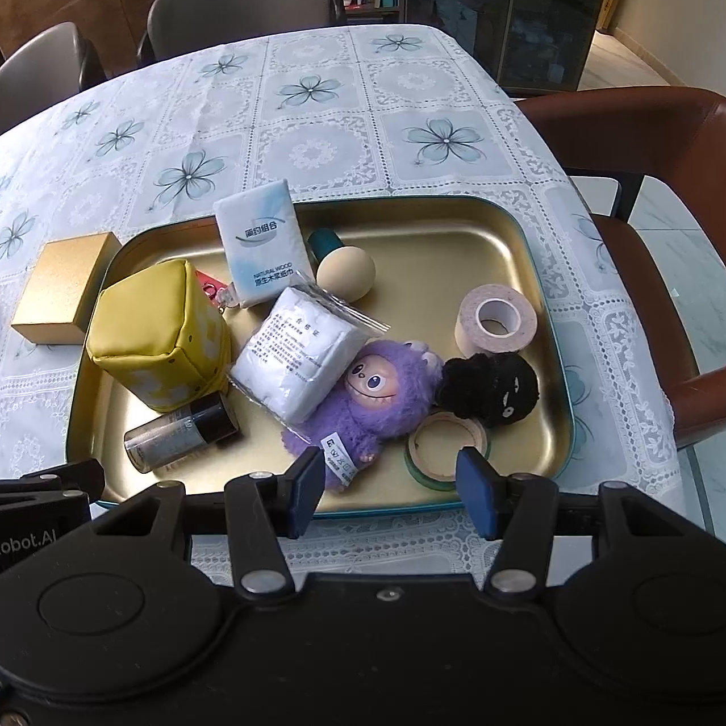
In the horizontal range covered by the yellow cushion cube at <159, 340> and the bagged white cloth pack at <299, 351>, is the yellow cushion cube at <159, 340> at the right or left end?
left

Viewing this photo upside down, on which side of the yellow cushion cube at <159, 340> does the purple plush appear: left or right?
left

Rotate this picture by 180°. Which side is the black pompom toy on relative to the bagged white cloth pack at <299, 351>, right or left?
left

If this photo were printed on thin paper and held up to a light, would the purple plush look to the right or left of the tissue pack at <265, 243> when seen from the back?
left

Wedging a spacer between the black pompom toy and the tissue pack at <265, 243>, should it be placed just left or right of the tissue pack at <265, 243> in the image?
right

